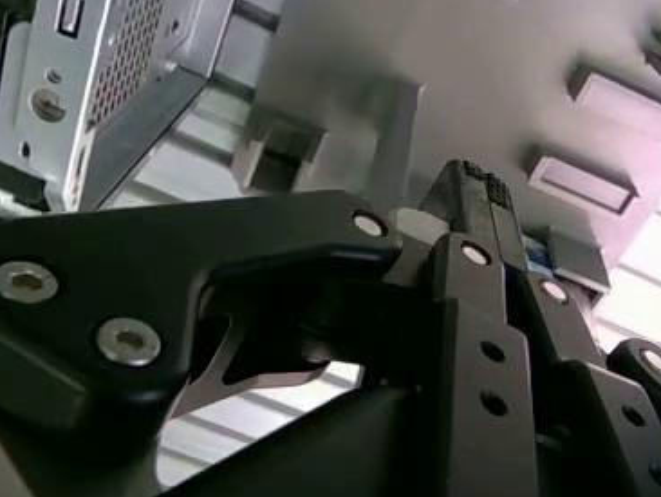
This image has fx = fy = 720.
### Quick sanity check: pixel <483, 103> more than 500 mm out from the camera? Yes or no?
No

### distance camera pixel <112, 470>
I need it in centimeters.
7.7 cm

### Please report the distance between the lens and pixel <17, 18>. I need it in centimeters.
19.1 cm

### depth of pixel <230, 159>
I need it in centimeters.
39.5 cm

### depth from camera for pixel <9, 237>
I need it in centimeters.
8.4 cm

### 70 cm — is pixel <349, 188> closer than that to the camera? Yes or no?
Yes

